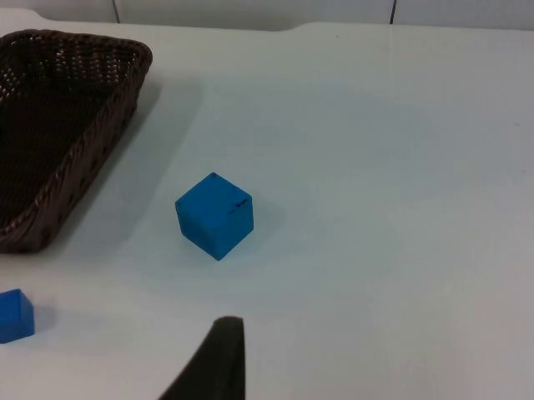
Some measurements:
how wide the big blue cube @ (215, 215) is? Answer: 6.7 cm
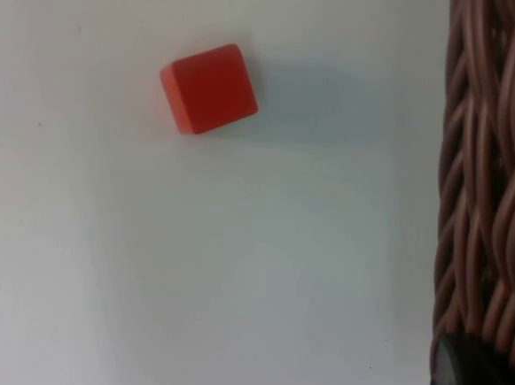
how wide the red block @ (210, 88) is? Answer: 3.6 cm
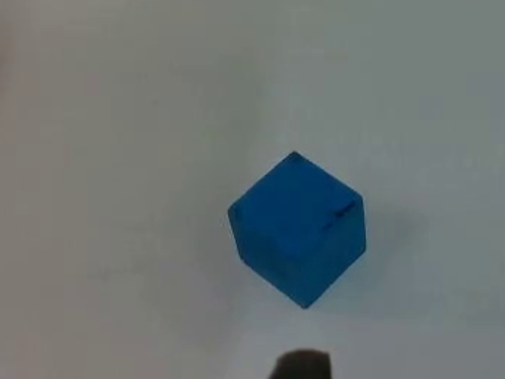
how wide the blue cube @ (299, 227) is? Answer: 6.6 cm
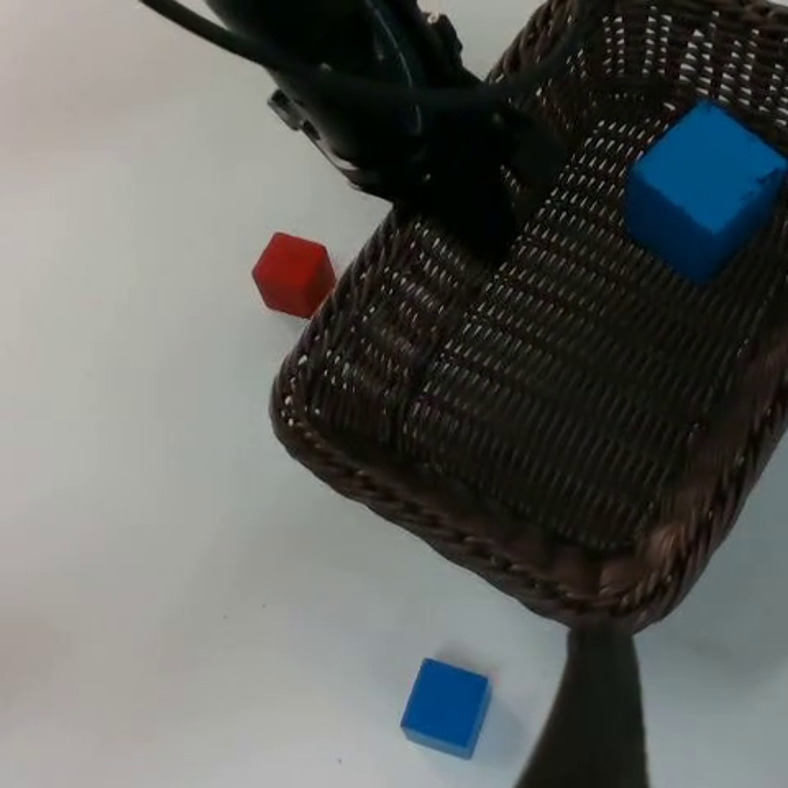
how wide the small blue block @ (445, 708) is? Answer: 3.2 cm
